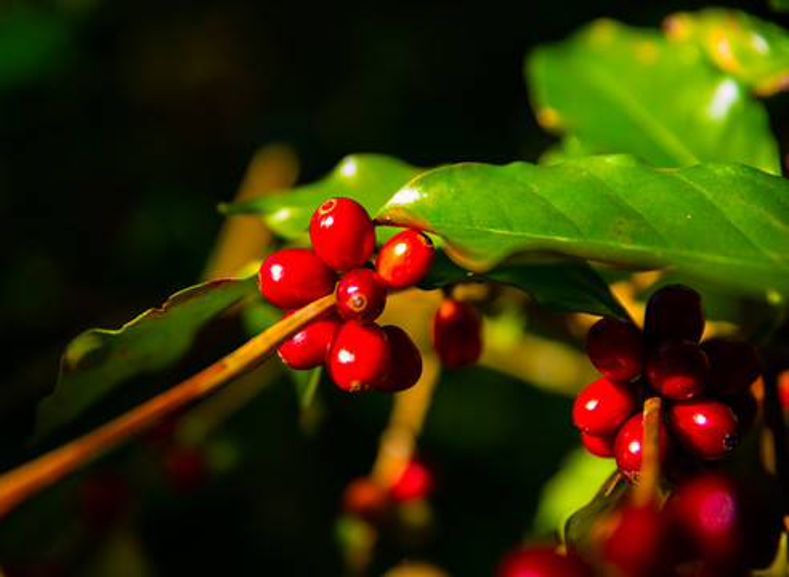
A gripper closing on the coffee cherry @ column 725, row 520 needs an opening of about 0.013 m.
A grasp on the glossy red fruit @ column 294, row 278 requires a jaw opening of about 0.013 m.
To fit around the cluster of red berries @ column 667, row 375, the fingers should spread 0.034 m.
The coffee cherry @ column 725, row 520 lies at roughly 0.155 m from the camera.
Ranking the glossy red fruit @ column 294, row 278 and the green leaf @ column 648, row 100 by depth, the farther comes out as the green leaf.
